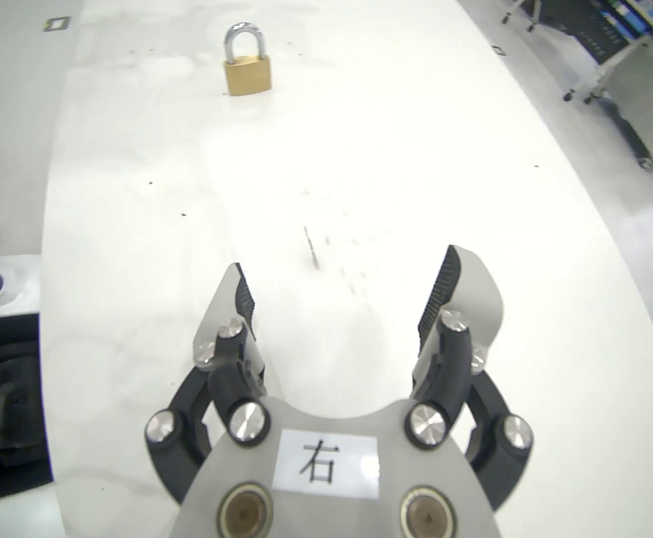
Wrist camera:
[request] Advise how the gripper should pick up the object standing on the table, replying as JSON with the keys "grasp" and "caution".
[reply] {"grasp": "Close the fingers on opposite sides of the body, below the shackle.", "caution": "The smooth body could slip, so grip firmly and lift slowly."}
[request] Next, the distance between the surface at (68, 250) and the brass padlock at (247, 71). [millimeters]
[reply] about 228 millimeters
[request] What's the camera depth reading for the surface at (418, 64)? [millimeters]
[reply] about 310 millimeters
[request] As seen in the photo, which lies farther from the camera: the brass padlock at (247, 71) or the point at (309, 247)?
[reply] the brass padlock
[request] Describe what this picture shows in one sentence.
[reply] A two-fingered robot gripper with a white label reaches over a scuffed white table, where a closed brass-coloured padlock stands near the far end.
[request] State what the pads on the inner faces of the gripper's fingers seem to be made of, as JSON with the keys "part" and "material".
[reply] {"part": "ridged black finger pads", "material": "probably rubber or a similar soft plastic"}
